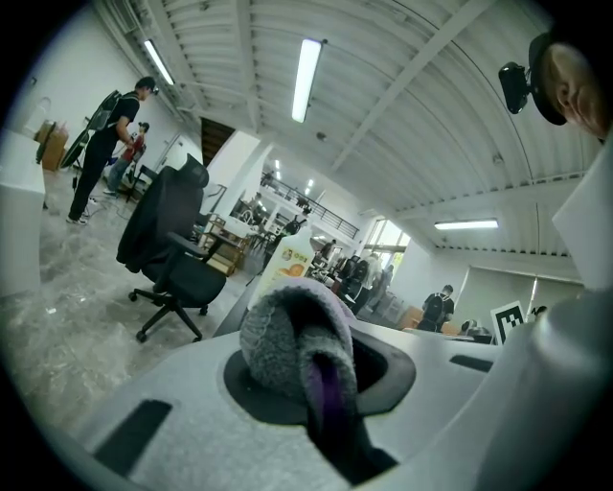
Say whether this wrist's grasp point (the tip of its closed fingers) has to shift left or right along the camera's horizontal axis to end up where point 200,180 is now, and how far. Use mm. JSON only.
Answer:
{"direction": "left", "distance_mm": 850}

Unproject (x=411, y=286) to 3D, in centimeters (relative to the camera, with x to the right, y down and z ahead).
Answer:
(321.5, 131.5, 409.6)

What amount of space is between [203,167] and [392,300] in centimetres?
493.6

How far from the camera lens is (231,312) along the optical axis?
31.1 centimetres

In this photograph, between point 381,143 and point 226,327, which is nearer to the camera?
point 226,327

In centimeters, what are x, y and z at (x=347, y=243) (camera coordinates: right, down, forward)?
(140.3, -10.9, 573.2)

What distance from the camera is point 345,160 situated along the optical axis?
2709mm

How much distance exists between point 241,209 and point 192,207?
2726 millimetres

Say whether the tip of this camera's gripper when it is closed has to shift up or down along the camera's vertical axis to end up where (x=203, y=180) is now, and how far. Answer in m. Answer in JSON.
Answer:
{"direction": "up", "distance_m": 0.557}

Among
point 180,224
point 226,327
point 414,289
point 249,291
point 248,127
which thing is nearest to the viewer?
point 226,327

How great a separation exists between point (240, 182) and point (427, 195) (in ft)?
11.955

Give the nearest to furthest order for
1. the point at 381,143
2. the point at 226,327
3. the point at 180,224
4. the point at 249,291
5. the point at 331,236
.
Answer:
the point at 226,327 < the point at 249,291 < the point at 180,224 < the point at 381,143 < the point at 331,236

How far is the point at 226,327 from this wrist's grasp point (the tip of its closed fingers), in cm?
26.3

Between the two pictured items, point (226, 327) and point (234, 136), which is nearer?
point (226, 327)

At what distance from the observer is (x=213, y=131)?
2912 mm

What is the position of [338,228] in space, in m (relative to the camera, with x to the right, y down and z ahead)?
(1.051, -0.684, 5.714)

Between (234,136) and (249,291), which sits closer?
(249,291)

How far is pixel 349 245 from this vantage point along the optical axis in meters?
5.751

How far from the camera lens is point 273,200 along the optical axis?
5.516 m

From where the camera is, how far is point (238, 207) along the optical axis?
10.869ft

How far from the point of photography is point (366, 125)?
5.067 ft

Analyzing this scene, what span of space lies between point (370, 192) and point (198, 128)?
5.886 m

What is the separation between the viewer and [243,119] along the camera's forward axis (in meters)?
2.509

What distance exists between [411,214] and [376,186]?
1.014 meters

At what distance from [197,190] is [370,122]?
82.29 inches

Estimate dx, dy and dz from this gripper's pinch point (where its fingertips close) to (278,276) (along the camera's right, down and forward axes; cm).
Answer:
(-9.4, 2.5, 24.7)

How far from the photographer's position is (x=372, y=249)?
5.892 m
